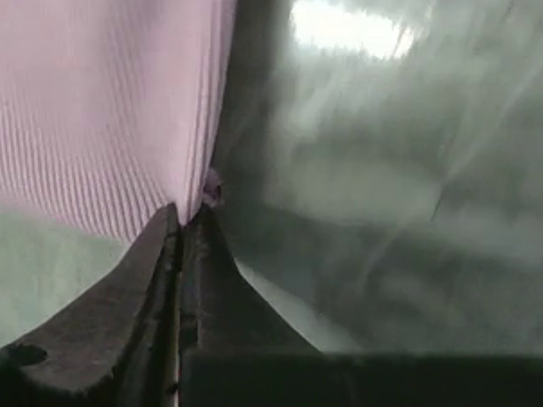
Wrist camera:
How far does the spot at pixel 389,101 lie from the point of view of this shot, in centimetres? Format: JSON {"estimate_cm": 12.1}
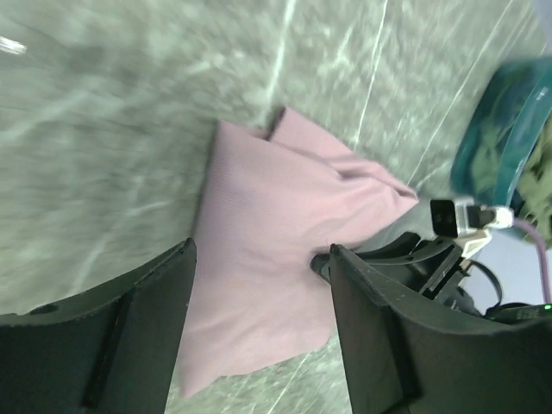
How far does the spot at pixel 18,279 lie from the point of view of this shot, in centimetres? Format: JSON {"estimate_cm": 18.5}
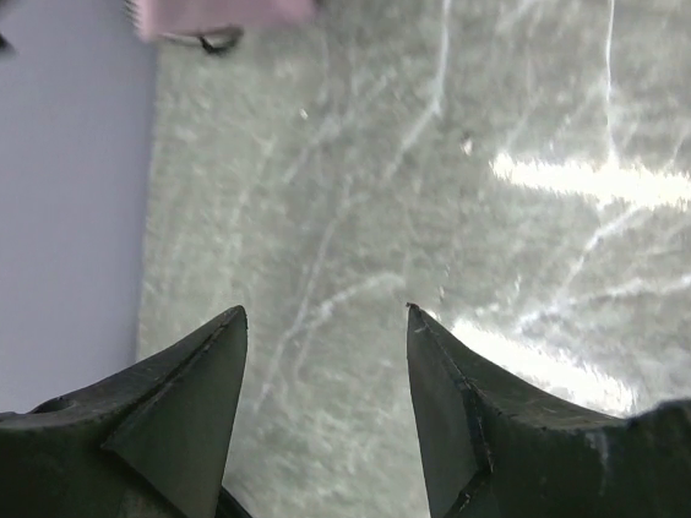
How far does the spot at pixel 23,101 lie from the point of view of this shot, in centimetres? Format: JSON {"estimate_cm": 59.5}
